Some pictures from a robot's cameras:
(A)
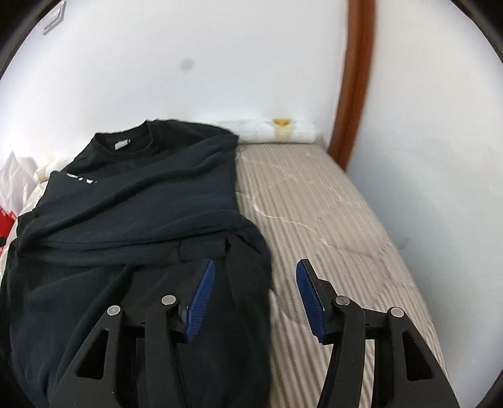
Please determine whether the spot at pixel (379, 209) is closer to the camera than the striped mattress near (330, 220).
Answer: no
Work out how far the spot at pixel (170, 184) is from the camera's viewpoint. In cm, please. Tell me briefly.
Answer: 29 cm, roughly.
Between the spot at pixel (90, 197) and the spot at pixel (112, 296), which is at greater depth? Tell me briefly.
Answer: The spot at pixel (90, 197), by depth.
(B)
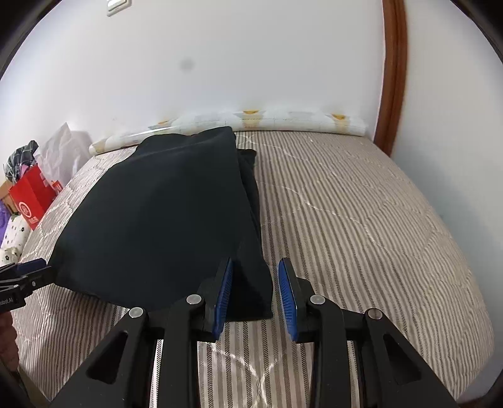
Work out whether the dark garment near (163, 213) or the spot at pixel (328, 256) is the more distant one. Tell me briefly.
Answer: The spot at pixel (328, 256), by depth.
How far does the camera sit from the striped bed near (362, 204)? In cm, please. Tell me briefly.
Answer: Roughly 27 cm from the viewpoint.
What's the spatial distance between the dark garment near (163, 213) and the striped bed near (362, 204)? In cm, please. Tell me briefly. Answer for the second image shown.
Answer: 27 cm or so.
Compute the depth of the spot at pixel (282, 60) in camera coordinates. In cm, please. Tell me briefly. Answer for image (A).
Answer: Depth: 35 cm.
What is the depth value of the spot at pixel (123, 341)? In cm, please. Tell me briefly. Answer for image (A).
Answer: Roughly 5 cm.
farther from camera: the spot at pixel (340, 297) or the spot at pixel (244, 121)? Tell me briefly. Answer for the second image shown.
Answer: I think the spot at pixel (244, 121).
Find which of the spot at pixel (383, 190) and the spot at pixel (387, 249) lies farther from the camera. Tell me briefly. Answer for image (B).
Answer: The spot at pixel (383, 190) is deeper.
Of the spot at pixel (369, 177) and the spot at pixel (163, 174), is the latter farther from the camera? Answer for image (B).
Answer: no
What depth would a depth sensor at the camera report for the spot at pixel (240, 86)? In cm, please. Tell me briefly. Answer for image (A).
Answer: It's roughly 38 cm from the lens.
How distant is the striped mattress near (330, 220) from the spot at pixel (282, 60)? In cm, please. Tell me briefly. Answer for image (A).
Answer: Looks like 38 cm.
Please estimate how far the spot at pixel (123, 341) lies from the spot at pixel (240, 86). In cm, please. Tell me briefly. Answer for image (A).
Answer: Close to 48 cm.
